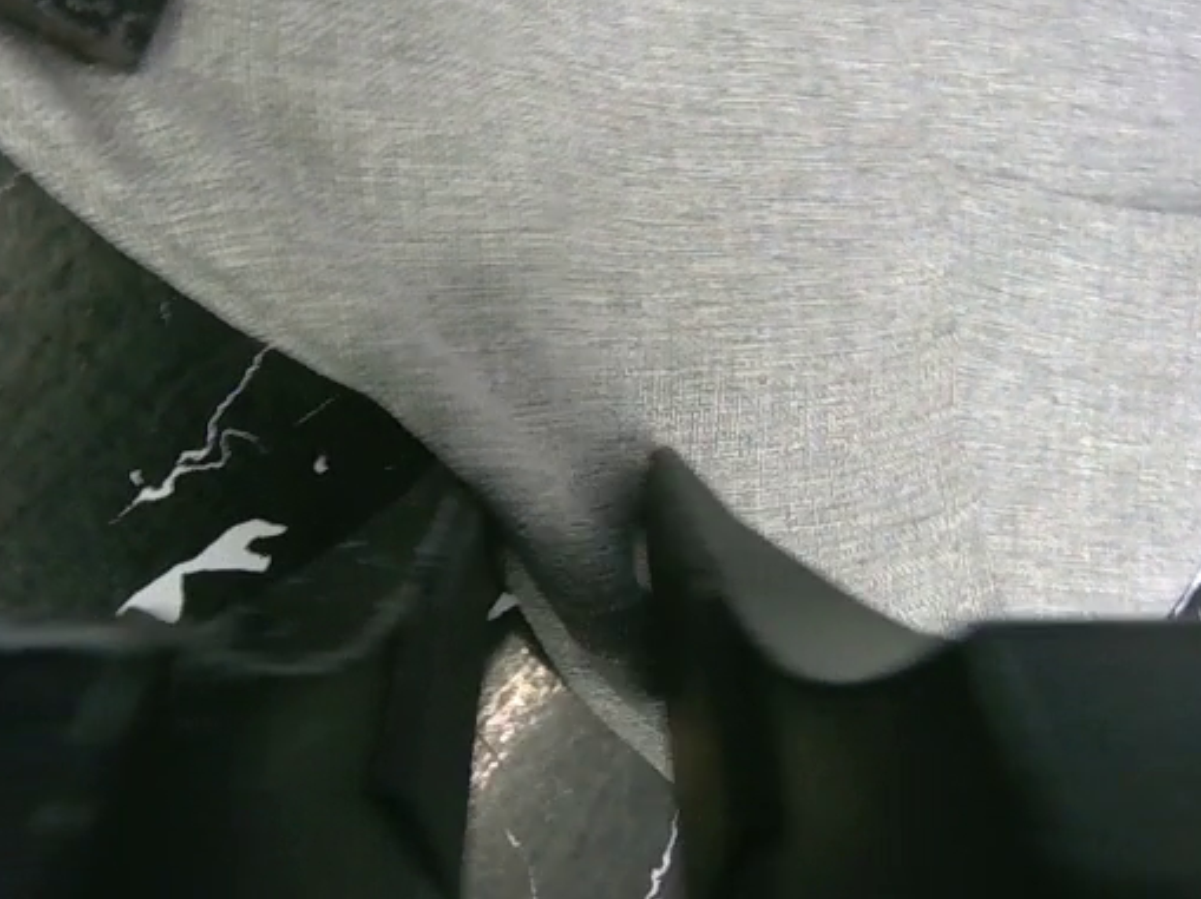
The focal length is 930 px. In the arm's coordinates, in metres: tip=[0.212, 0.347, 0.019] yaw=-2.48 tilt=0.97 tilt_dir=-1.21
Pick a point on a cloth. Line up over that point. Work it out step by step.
Cloth: pixel (841, 138)
Where the gripper would land: (569, 467)
Gap right in the picture ≈ 0.053 m
Gap up in the picture ≈ 0.059 m
Picture right, in the arm's axes = (cos(yaw), sin(yaw)) = (cos(-2.48), sin(-2.48)) = (-0.789, -0.614)
Picture up, in the arm's axes = (-sin(yaw), cos(yaw)) = (0.614, -0.789)
Move = gap right * picture right + gap up * picture up = 0.053 * (-0.789, -0.614) + 0.059 * (0.614, -0.789) = (-0.006, -0.079) m
Goal = tip + move = (0.212, 0.347) + (-0.006, -0.079) = (0.206, 0.268) m
Distance to move = sqrt((-0.006)^2 + (-0.079)^2) = 0.079 m
Lined up already (within 0.02 m)? 0.079 >= 0.02, so no
